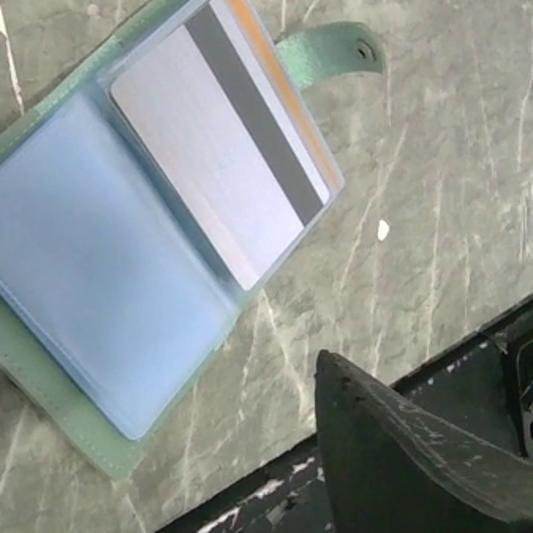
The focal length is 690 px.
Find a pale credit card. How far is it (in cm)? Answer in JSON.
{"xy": [206, 100], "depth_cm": 22.4}
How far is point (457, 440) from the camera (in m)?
0.09
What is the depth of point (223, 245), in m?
0.23
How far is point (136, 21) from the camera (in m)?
0.23
